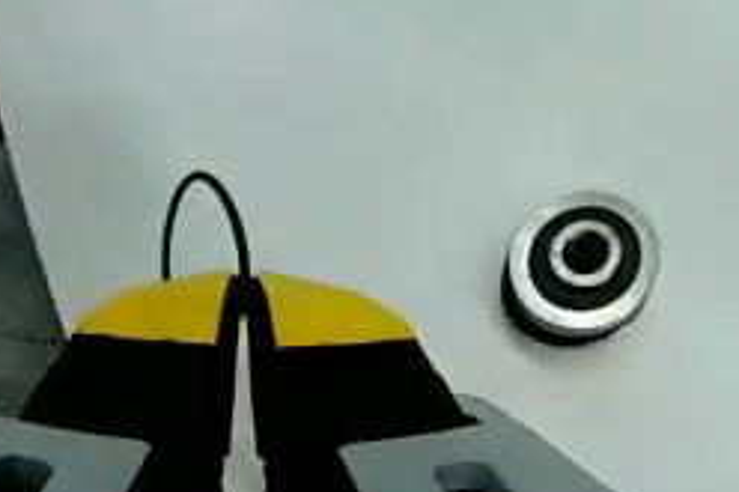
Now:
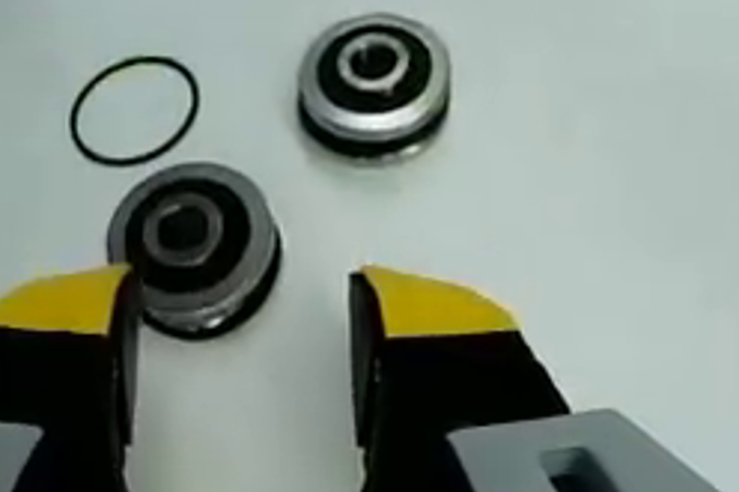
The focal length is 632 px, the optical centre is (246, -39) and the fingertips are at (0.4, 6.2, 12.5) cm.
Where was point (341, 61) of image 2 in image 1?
[553, 256]
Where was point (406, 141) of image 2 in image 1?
[618, 326]
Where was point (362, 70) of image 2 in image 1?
[575, 264]
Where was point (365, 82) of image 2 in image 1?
[580, 277]
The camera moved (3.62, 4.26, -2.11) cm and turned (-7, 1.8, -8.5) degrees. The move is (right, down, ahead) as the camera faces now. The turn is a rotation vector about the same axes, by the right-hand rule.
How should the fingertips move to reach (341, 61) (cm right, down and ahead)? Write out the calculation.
In image 1: (553, 256)
Lens distortion: too large to triangulate
Depth by eye ≈ 16.7 cm
Right of the camera = (x − centre x) × depth ÷ focal length = (341 − 246) × 16.7 ÷ 632 = 2.5 cm
Down from the camera = (y − centre y) × depth ÷ focal length = (61 − (-39)) × 16.7 ÷ 632 = 2.6 cm
Offset = (right, down, depth) − fingertips = (2.5, 2.6, 16.7) − (0.4, 6.2, 12.5) = (2.1, -3.6, 4.2) cm
Between the fingers? no
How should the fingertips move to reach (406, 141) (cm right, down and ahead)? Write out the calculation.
In image 1: (618, 326)
Lens distortion: too large to triangulate
Depth by eye ≈ 15.6 cm
Right of the camera ≈ 4.2 cm
Down from the camera ≈ 4.7 cm
Offset = (right, down, depth) − fingertips = (4.2, 4.7, 15.6) − (0.4, 6.2, 12.5) = (3.8, -1.5, 3.1) cm
Between the fingers? no
